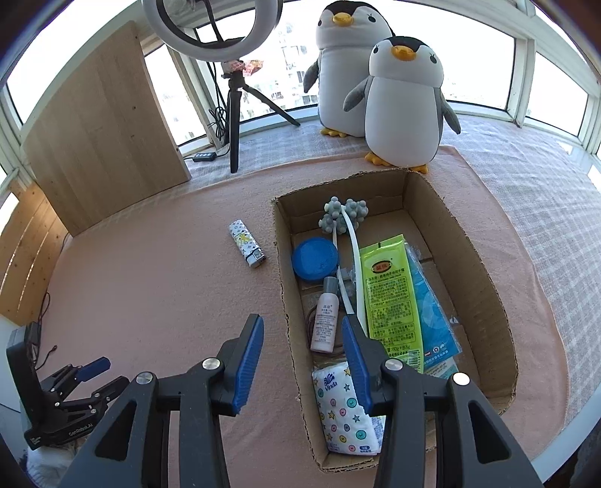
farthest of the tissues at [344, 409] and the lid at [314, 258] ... the lid
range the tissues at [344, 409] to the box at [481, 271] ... 0.160 metres
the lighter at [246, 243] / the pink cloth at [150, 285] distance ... 0.175 metres
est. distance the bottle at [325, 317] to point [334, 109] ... 0.367 metres
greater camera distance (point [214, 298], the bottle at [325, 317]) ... point [214, 298]
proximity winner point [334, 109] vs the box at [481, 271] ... the box at [481, 271]
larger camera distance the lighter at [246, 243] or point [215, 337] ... the lighter at [246, 243]
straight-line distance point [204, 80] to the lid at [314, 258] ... 0.453 metres
